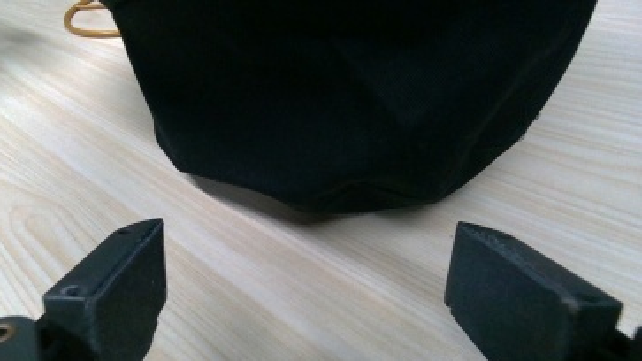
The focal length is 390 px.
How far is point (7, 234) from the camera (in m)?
0.19
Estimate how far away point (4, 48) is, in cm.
36.4
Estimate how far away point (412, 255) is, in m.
0.15
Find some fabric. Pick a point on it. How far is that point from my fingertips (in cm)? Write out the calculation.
Where the fingertips would meet: at (298, 241), depth ≈ 11.2 cm
Fabric: at (340, 105), depth ≈ 12.5 cm
Ahead = object depth - fingertip depth = 12.5 - 11.2 = 1.3 cm
Right of the fingertips ≈ 1.5 cm
Down from the fingertips ≈ -4.4 cm
Distance = √(ahead² + right² + down²) = √(1.3² + 1.5² + (-4.4)²) = 4.8 cm
